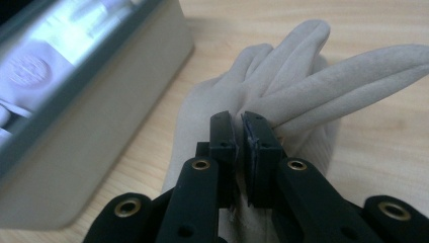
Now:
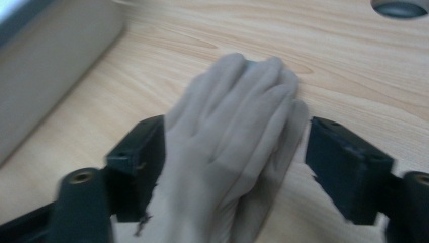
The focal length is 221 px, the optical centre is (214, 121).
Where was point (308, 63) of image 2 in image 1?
out of view
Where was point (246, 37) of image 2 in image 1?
[347, 40]
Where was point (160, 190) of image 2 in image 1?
hidden
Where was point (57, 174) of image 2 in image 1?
hidden
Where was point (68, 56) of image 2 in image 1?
[149, 76]
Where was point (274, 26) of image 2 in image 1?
[377, 26]
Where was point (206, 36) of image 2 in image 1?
hidden
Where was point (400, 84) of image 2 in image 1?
out of view
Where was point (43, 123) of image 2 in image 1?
[122, 153]
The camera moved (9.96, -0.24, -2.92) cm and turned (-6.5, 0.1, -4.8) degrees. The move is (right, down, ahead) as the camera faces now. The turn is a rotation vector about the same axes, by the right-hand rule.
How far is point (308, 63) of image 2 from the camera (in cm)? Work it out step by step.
Match in image 1: out of view, so can't triangulate
Depth by eye ≈ 19.2 cm
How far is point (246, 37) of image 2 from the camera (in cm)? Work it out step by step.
Match in image 1: (347, 40)
Lens distortion: small
With the camera's turn undone = (347, 40) rotated by (6.5, -0.1, 4.8) degrees = (360, 23)
Parallax in x = 360 - 246 = 114 px
Pixels from centre = 360 - 214 = 146 px
Depth = (focal length * move right - pixels from centre * move ahead) / parallax = (221 * 9.96 - 146 * (-2.92)) / 114 = (2201.16 - (-426.32)) / 114 = 2627.48 / 114 = 23.0 cm
